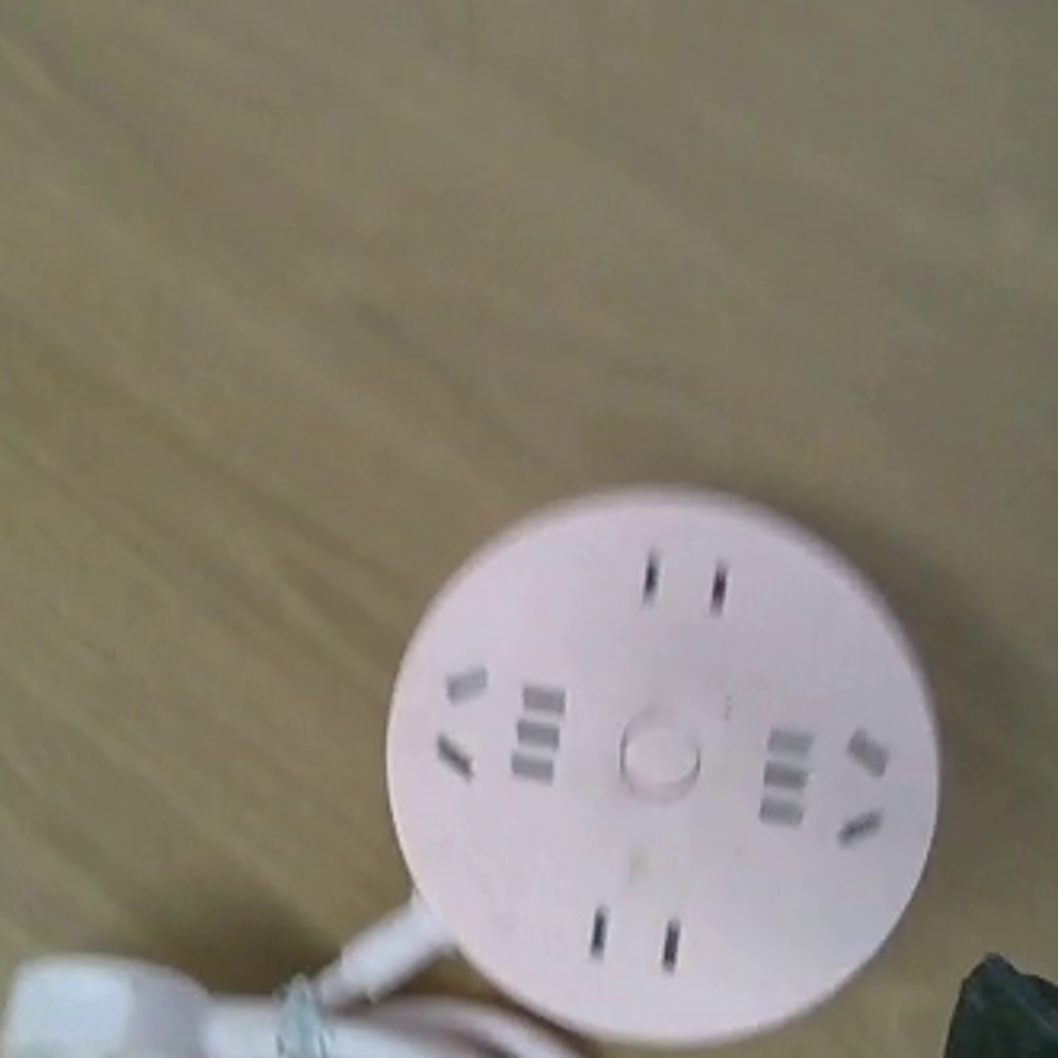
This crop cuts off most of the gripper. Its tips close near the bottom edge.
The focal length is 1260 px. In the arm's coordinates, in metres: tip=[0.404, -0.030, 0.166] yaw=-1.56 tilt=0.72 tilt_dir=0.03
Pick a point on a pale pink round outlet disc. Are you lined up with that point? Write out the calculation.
Pale pink round outlet disc: pixel (663, 730)
Where the gripper would land, going straight down: (448, 999)
Error right in the picture ≈ 0.040 m
Error up in the picture ≈ 0.047 m
Picture right, in the arm's axes = (cos(yaw), sin(yaw)) = (cos(-1.56), sin(-1.56)) = (0.011, -1.000)
Picture up, in the arm's axes = (-sin(yaw), cos(yaw)) = (1.000, 0.011)
Move = error right × picture right + error up × picture up = 0.040 × (0.011, -1.000) + 0.047 × (1.000, 0.011) = (0.047, -0.039) m
Goal = tip + move = (0.404, -0.030) + (0.047, -0.039) = (0.451, -0.069) m
Distance to move = √(0.047² + (-0.039)²) = 0.061 m
Lined up (within 0.02 m)? 0.061 ≥ 0.02, so no
